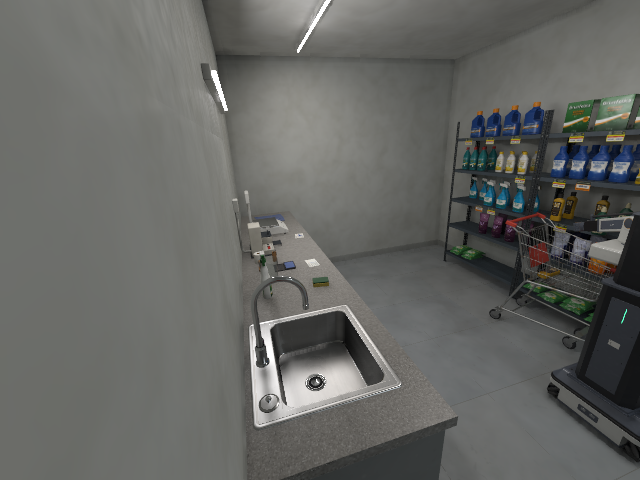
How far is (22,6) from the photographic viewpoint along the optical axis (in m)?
0.148

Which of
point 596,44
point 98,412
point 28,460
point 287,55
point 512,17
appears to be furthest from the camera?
point 287,55

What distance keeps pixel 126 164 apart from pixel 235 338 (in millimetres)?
775

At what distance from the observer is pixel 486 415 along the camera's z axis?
1.740 m

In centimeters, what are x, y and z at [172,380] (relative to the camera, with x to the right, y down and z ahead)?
(-15.6, 14.9, 28.6)

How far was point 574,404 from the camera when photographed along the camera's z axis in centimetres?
166.9

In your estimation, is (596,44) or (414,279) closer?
(596,44)

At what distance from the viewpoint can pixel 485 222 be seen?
10.625 feet

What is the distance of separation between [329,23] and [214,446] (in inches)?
116.33

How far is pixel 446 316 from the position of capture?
8.940ft

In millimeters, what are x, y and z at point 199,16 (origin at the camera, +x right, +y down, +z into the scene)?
(-648, -1202, 1452)

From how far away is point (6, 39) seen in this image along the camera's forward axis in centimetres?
13.4

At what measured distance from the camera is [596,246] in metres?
1.574

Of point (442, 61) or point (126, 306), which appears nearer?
point (126, 306)

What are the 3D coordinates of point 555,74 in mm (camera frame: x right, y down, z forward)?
(2252, -1583, 2582)

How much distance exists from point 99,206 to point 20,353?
11.2 centimetres

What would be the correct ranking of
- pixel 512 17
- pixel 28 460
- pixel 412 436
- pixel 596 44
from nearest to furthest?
pixel 28 460 < pixel 412 436 < pixel 596 44 < pixel 512 17

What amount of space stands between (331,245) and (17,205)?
3.931 meters

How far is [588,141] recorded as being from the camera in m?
2.412

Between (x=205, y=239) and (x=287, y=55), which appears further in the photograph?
(x=287, y=55)

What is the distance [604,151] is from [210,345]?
119.39 inches

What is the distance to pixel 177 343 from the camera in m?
0.319

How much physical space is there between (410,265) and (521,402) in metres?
2.189
